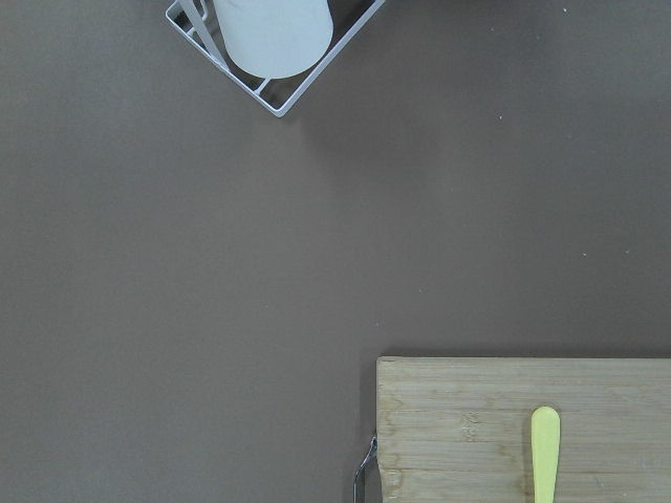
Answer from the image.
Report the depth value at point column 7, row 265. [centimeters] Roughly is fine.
42 cm

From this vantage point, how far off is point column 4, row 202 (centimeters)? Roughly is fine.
42 cm

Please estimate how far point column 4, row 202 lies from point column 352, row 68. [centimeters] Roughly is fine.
32 cm

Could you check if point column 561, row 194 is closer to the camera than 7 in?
Nope

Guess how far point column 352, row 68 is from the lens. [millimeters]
422 mm

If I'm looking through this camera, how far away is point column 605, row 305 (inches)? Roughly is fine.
16 in

